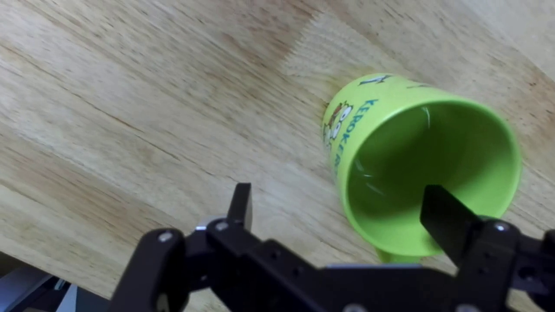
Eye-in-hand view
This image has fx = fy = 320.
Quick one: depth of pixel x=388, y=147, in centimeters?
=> Approx. 24.2 cm
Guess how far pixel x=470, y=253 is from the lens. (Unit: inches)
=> Approx. 3.7 in
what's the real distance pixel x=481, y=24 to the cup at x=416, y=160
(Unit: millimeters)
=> Approx. 101 mm
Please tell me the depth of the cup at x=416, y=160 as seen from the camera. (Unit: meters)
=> Approx. 0.237 m
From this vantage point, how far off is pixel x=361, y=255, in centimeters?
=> Approx. 28.9 cm
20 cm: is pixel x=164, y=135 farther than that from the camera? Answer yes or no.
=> Yes
